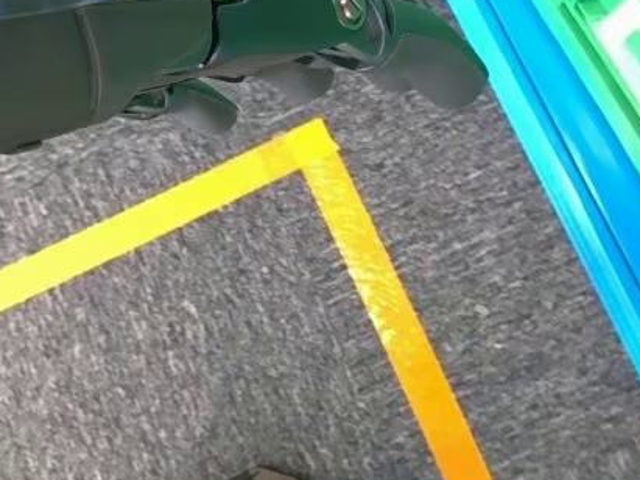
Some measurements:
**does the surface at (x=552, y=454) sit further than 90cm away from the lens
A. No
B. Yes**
A

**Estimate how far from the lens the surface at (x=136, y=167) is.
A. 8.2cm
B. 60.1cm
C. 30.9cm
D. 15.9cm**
B

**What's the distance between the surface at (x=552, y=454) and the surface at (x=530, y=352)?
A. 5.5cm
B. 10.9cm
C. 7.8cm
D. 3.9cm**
C

